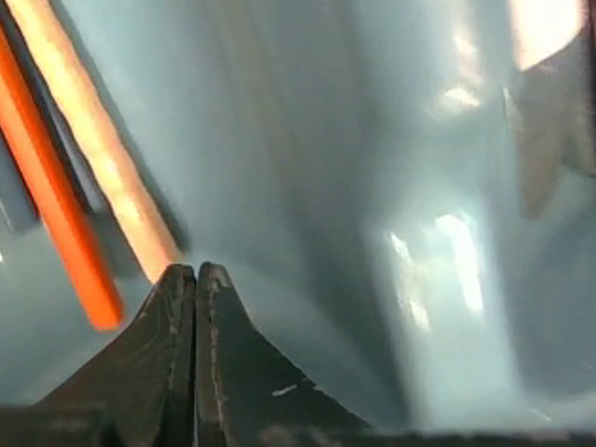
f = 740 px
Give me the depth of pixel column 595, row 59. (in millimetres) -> 143 millimetres
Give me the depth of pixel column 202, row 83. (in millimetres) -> 144 millimetres
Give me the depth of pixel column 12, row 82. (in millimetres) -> 133 millimetres
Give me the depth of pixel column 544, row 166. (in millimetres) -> 153 millimetres
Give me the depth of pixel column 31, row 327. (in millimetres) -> 172 millimetres
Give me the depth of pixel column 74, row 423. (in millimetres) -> 34 millimetres
